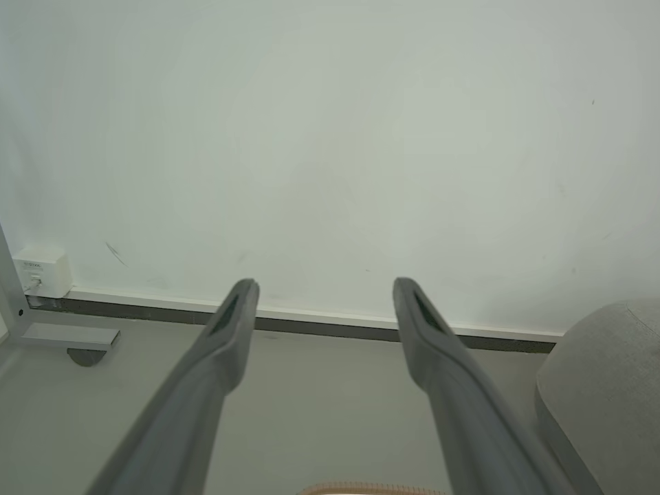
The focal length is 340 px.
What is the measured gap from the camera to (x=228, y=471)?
51.1 centimetres

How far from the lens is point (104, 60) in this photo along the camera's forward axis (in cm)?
53.0

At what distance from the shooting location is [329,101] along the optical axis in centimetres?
58.6

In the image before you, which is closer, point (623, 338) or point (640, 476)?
point (640, 476)

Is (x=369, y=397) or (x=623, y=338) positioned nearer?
(x=623, y=338)

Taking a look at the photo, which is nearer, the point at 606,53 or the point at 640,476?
the point at 640,476

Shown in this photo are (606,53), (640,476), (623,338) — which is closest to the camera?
(640,476)

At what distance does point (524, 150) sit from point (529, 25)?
20.6cm

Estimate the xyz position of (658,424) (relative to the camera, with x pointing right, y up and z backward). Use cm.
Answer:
(43.3, -23.3, -42.1)

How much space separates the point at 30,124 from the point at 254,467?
0.712 meters

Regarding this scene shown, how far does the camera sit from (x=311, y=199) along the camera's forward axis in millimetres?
667

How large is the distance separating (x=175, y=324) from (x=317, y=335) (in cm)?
34.3

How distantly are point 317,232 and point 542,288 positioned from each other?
56.0 cm

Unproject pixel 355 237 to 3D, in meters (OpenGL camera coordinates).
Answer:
(0.053, 0.021, -0.712)

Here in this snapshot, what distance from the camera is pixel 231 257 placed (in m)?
0.713

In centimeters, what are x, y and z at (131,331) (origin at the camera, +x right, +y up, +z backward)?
(-45.0, -19.0, -72.9)

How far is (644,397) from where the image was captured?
0.447m

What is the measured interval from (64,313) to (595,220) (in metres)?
1.190

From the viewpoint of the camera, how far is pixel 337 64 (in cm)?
56.0

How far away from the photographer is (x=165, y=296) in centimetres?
74.7

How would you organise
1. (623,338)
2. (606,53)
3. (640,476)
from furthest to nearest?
(606,53) → (623,338) → (640,476)

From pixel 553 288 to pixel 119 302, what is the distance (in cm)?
101.7

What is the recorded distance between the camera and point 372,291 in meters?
0.781
